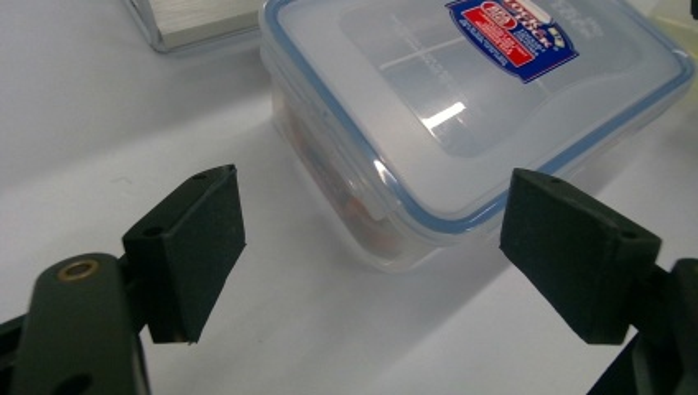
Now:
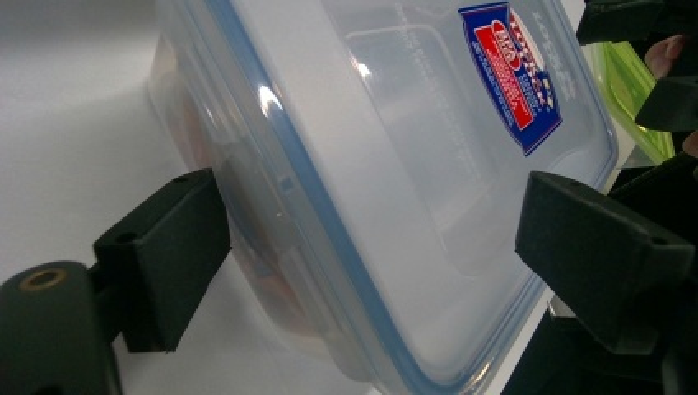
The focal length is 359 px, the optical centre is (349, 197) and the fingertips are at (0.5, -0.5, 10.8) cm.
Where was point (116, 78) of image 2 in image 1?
[257, 116]
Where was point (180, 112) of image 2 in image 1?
[288, 120]
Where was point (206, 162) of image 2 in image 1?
[303, 142]
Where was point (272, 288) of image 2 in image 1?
[351, 212]
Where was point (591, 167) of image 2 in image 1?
[644, 86]
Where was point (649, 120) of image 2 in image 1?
out of view
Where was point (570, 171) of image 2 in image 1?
[598, 94]
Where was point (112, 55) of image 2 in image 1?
[253, 104]
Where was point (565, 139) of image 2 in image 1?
[587, 68]
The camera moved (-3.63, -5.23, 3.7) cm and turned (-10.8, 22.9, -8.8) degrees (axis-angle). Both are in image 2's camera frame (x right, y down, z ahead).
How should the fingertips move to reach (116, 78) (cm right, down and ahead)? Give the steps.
Match in image 1: (257, 116)
Lens distortion: small
With the camera's turn undone = (257, 116) rotated by (10.8, -22.9, 8.8) degrees = (86, -18)
Disparity in y = -18 - 78 = -96 px
Pixels from centre = -18 - 197 = -215 px
Depth = (focal length * move down - pixels from centre * move ahead) / disparity = (359 * (-5.23) - (-215) * 3.7) / (-96) = (-1877.57 - (-795.5)) / (-96) = -1082.07 / (-96) = 11.3 cm
Right of the camera ~ -7.5 cm
Down from the camera ~ -3.8 cm
Offset = (right, down, depth) - fingertips = (-7.5, -3.8, 11.3) - (0.5, -0.5, 10.8) = (-8.0, -3.3, 0.5) cm
Would the fingertips close on that exact spot? no
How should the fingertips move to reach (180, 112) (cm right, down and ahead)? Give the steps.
Match in image 1: (288, 120)
Lens distortion: small
With the camera's turn undone = (288, 120) rotated by (10.8, -22.9, 8.8) degrees = (132, 1)
Disparity in y = 1 - 112 = -111 px
Pixels from centre = 1 - 197 = -196 px
Depth = (focal length * move down - pixels from centre * move ahead) / disparity = (359 * (-5.23) - (-196) * 3.7) / (-111) = (-1877.57 - (-725.2)) / (-111) = -1152.37 / (-111) = 10.4 cm
Right of the camera = (x - centre x) * depth / focal length = (180 - 349) * 10.4 / 359 = -4.9 cm
Down from the camera = (y - centre y) * depth / focal length = (112 - 197) * 10.4 / 359 = -2.5 cm
Offset = (right, down, depth) - fingertips = (-4.9, -2.5, 10.4) - (0.5, -0.5, 10.8) = (-5.4, -2.0, -0.4) cm
Would the fingertips close on that exact spot? no
